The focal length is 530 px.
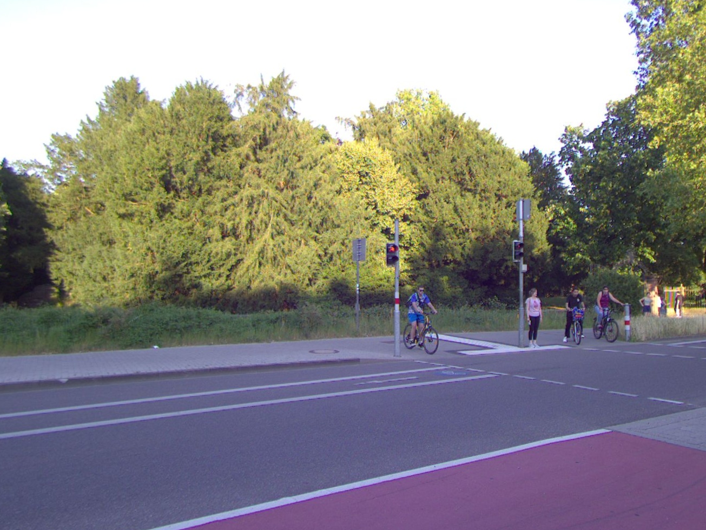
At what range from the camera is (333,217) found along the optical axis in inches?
1367

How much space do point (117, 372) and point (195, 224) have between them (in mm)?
26205

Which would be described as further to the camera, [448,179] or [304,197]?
[448,179]

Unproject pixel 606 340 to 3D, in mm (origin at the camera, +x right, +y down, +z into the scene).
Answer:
(8156, 2318, 16806)

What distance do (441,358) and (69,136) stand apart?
39612mm

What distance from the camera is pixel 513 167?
40.3 meters

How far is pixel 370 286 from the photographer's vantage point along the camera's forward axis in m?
34.4

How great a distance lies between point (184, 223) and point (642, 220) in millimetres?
37877

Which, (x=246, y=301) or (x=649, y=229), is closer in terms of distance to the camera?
(x=246, y=301)

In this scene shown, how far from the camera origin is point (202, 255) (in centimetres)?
3548

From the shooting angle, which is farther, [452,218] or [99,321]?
[452,218]

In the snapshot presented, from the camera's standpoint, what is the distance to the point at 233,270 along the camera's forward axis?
120 feet

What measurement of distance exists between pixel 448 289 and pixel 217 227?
54.8ft

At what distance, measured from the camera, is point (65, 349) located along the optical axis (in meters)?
14.0

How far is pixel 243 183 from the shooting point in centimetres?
3555

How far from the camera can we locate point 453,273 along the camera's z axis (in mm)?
39016

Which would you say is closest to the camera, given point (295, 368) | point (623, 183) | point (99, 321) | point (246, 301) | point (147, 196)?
point (295, 368)

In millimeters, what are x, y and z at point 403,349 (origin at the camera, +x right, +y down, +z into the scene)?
(1359, 2196, 14284)

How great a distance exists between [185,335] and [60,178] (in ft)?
112

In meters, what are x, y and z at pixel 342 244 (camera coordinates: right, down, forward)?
(-0.65, -1.23, 34.61)

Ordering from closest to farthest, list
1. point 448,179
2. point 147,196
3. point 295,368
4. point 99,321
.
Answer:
point 295,368 → point 99,321 → point 147,196 → point 448,179

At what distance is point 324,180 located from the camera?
36629 mm

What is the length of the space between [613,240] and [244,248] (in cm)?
3169
